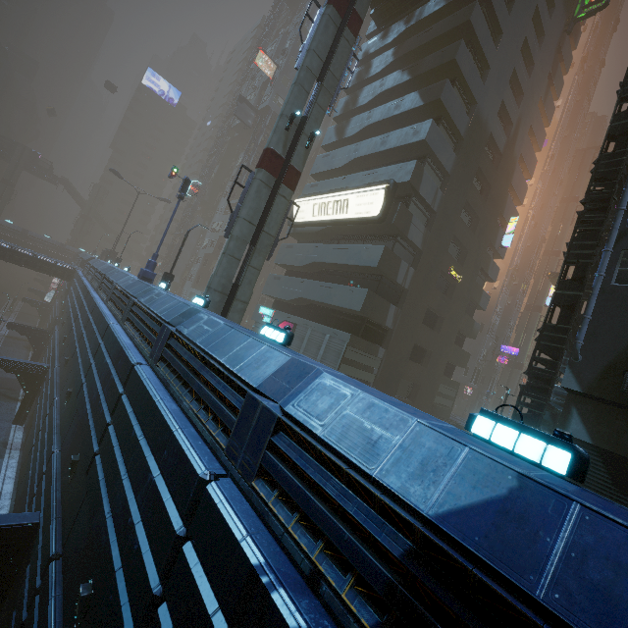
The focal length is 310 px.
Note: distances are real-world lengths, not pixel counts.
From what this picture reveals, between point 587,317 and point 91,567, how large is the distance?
15.9m

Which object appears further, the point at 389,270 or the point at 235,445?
the point at 389,270

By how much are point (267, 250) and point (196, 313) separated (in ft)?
20.7

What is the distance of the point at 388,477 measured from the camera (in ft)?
11.4

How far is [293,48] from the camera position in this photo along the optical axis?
43.9 meters

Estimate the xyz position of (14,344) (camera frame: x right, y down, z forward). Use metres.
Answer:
(-38.28, 3.95, 40.09)

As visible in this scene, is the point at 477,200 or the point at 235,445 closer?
the point at 235,445

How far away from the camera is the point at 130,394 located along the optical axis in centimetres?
884

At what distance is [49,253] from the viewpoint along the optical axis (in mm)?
63500

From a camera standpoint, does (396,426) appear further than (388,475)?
Yes

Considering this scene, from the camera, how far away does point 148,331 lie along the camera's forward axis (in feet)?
36.3

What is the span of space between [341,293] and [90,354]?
14331mm

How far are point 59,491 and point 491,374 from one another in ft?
154

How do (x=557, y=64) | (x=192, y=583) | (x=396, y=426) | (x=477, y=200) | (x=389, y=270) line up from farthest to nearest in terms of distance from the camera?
(x=557, y=64) > (x=477, y=200) > (x=389, y=270) > (x=192, y=583) > (x=396, y=426)

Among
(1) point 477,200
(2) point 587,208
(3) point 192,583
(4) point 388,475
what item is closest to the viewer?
(4) point 388,475

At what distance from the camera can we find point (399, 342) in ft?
74.5

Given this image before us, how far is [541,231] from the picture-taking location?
151 feet

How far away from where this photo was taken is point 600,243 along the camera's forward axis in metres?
14.5

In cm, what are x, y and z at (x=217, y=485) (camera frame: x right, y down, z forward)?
(-149, 264, 485)

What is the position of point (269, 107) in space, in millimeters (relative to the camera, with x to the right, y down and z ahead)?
(-6181, -28594, 43469)

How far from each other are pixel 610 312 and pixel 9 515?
22.0 m

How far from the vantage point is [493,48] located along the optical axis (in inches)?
917

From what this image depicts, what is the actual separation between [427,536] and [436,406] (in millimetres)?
27465
